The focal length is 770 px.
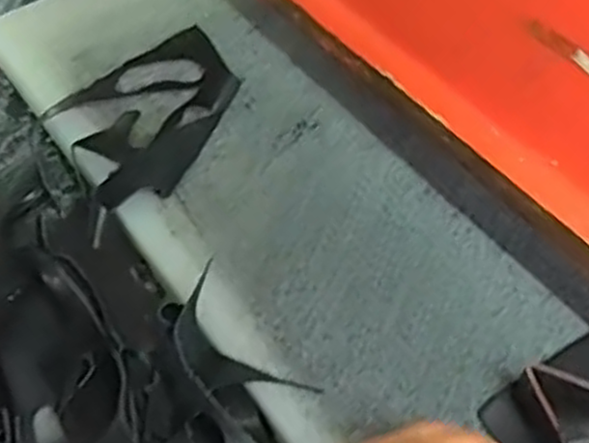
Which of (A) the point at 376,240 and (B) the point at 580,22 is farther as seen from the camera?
(A) the point at 376,240

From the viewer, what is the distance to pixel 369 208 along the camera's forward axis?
578 mm

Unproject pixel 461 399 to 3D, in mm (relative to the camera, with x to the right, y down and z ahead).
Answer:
(105, 113, 487)

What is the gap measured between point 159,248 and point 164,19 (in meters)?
0.259

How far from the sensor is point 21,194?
62.8 centimetres

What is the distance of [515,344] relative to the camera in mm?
510

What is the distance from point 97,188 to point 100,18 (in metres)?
0.207

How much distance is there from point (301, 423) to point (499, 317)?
154mm

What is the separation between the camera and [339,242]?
561 millimetres

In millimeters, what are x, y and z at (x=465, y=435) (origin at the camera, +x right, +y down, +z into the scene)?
(89, 112, 401)

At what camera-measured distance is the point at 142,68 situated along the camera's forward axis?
66.6cm

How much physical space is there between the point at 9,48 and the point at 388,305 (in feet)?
1.424

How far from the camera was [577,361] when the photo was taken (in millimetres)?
502

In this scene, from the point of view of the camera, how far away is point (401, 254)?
55.5 centimetres

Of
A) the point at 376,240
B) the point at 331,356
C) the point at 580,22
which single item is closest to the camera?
the point at 580,22

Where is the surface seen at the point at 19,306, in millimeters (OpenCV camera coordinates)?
(-202, 63, 558)

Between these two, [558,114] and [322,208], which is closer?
[558,114]

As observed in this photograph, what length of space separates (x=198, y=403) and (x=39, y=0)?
428 millimetres

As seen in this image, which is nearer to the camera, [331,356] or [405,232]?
[331,356]

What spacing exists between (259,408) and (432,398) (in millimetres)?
110

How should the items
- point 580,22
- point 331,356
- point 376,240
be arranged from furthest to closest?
point 376,240, point 331,356, point 580,22

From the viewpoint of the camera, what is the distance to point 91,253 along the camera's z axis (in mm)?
561

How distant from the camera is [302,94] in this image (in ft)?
2.128
